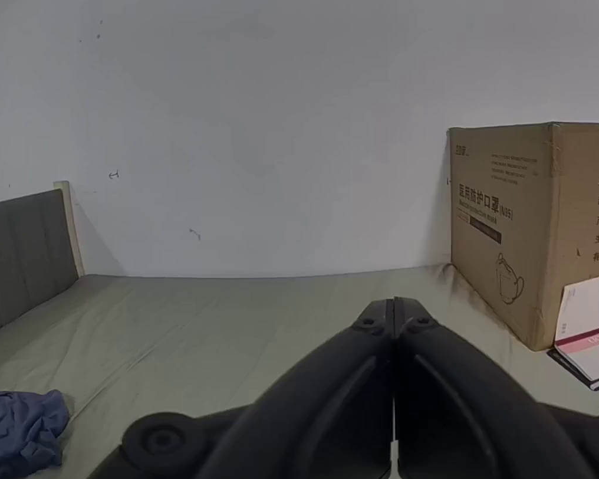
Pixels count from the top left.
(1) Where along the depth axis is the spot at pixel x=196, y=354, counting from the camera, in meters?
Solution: It's roughly 0.773 m from the lens.
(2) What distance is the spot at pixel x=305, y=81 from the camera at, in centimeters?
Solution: About 103.3 cm from the camera.
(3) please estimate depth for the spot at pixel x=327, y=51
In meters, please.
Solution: The depth is 0.994 m.
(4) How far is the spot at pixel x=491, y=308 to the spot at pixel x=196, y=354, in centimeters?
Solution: Just about 76.0 cm.
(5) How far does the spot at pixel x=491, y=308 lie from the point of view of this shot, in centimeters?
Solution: 80.2 cm.
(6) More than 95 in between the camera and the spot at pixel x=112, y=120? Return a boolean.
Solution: False
